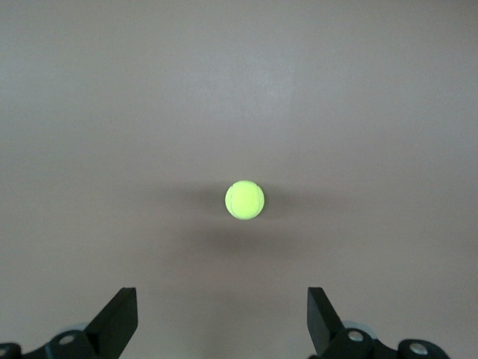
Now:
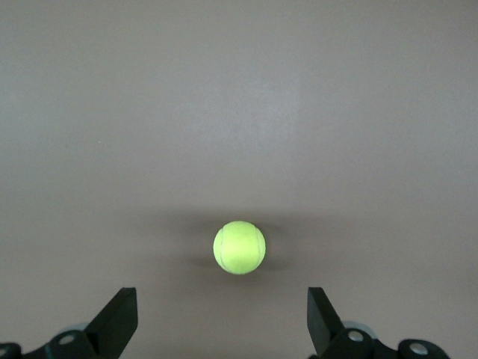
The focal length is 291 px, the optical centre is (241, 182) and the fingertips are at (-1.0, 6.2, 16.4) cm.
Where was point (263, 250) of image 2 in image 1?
[262, 202]
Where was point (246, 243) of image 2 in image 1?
[250, 196]
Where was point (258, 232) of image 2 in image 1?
[259, 189]
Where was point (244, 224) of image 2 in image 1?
[248, 183]
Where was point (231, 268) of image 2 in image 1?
[239, 214]
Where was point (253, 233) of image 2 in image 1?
[255, 189]
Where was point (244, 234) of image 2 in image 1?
[249, 189]
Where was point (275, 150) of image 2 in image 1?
[273, 127]
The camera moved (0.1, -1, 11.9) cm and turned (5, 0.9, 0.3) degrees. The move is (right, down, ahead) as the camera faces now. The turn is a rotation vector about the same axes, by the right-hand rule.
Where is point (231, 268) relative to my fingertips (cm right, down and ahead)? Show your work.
Match in image 1: (239, 214)
Lens distortion: small
Corrected for the turn = (239, 214) rotated by (-5, -0.9, -0.3) degrees = (235, 240)
Disparity in y = 240 - 268 = -28 px
Pixels from centre = 240 - 182 = 58 px
Depth = (focal length × move down - pixels from centre × move ahead) / disparity = (291 × (-1) - 58 × 11.9) / (-28) = (-291 - 690.2) / (-28) = -981.2 / (-28) = 35.0 cm
Right of the camera = (x - centre x) × depth / focal length = (231 - 241) × 35.0 / 291 = -1.2 cm
Down from the camera = (y - centre y) × depth / focal length = (268 - 182) × 35.0 / 291 = 10.3 cm
From the fingertips = (right, down, depth) - fingertips = (-1.2, 10.3, 35.0) - (-1.0, 6.2, 16.4) = (-0.2, 4.1, 18.6) cm
Between the fingers? no
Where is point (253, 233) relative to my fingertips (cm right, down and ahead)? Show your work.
Match in image 1: (255, 189)
Lens distortion: small
Corrected for the turn = (255, 189) rotated by (-5, -0.9, -0.3) degrees = (251, 214)
Disparity in y = 214 - 233 = -19 px
Pixels from centre = 214 - 182 = 32 px
Depth = (focal length × move down - pixels from centre × move ahead) / disparity = (291 × (-1) - 32 × 11.9) / (-19) = (-291 - 380.8) / (-19) = -671.8 / (-19) = 35.4 cm
Right of the camera = (x - centre x) × depth / focal length = (253 - 241) × 35.4 / 291 = 1.5 cm
Down from the camera = (y - centre y) × depth / focal length = (233 - 182) × 35.4 / 291 = 6.2 cm
From the fingertips = (right, down, depth) - fingertips = (1.5, 6.2, 35.4) - (-1.0, 6.2, 16.4) = (2.5, 0.0, 19.0) cm
Between the fingers? no
